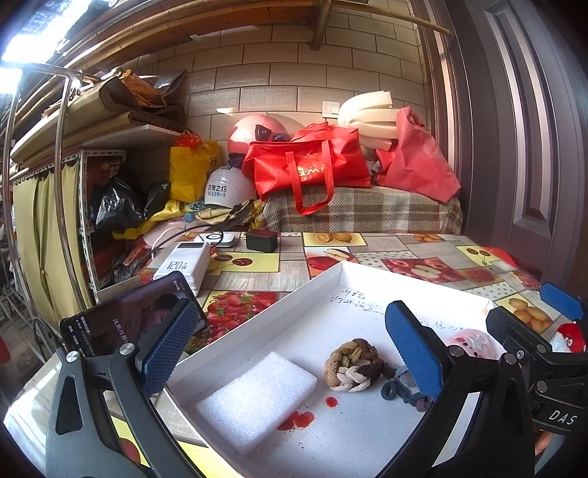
Farther one, the foam at (257, 399) or the point at (341, 167)? -> point at (341, 167)
Quick one: depth of the point at (119, 188)? Give it in cm. Round it. Just the number. -> 70
Checking: how far is the foam at (257, 399) from the point at (341, 167)? Give it in cm. Round it. Just the number. -> 64
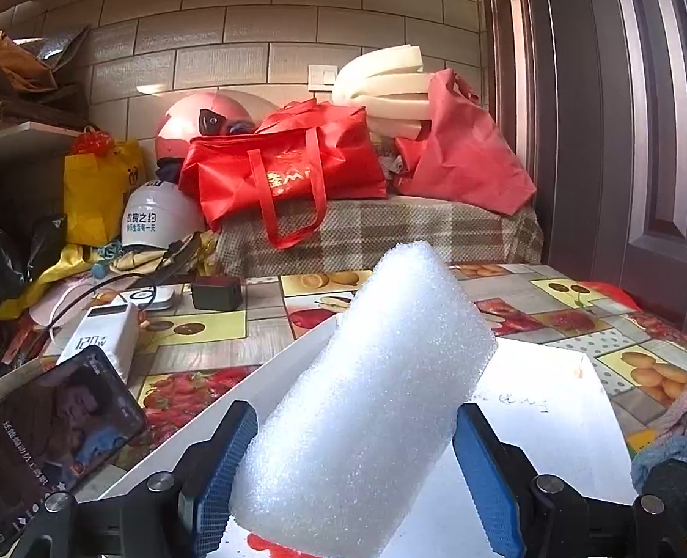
Farther one, the white foam block at (365, 403) or the table at (212, 323)? -> table
Quick one: depth of the point at (569, 67)? Give it in cm. Round it. Just the number. -> 72
Checking: how far is the table at (212, 323) from the white foam block at (365, 403)? Give it in cm. Round it. Just the number. -> 40
